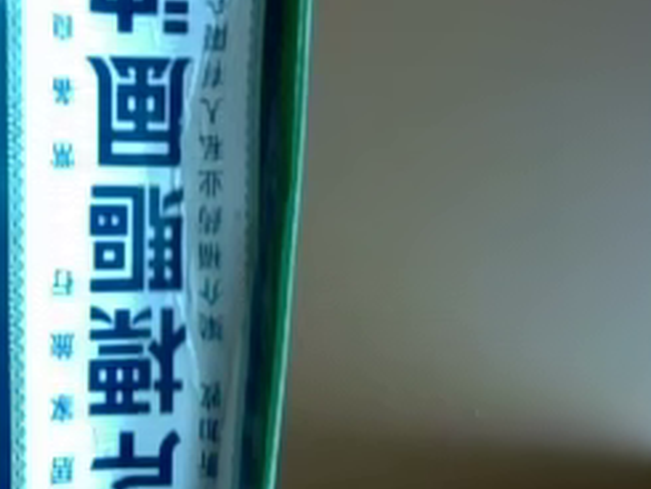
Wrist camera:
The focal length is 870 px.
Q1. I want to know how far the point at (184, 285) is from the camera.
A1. roughly 2.9 in

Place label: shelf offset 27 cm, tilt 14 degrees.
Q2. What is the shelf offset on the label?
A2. The shelf offset is 27 cm.

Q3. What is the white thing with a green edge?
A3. A printed package with Chinese text

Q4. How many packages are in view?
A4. There is one package in view.

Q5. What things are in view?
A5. A white, blue and green package with Chinese writing is in view, against a plain brownish-grey background.

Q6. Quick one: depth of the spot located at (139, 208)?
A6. roughly 2.9 in

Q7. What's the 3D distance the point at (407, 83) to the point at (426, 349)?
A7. roughly 10.4 in

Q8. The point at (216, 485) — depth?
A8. roughly 3.0 in

